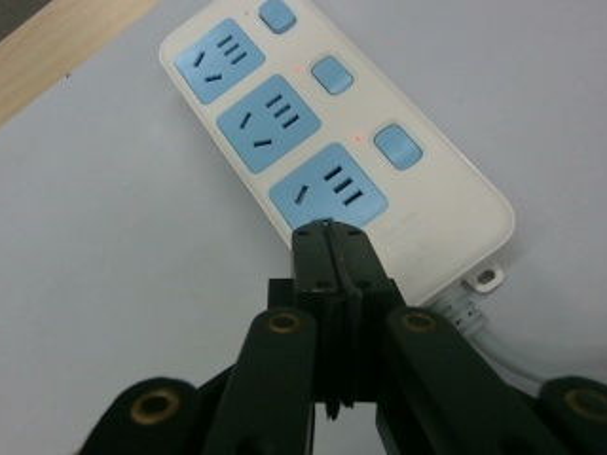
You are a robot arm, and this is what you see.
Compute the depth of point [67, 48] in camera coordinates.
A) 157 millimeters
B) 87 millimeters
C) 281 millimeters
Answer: C
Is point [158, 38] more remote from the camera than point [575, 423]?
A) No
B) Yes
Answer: B
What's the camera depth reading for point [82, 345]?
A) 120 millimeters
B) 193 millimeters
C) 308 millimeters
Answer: B
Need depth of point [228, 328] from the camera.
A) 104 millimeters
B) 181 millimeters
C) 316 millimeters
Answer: B
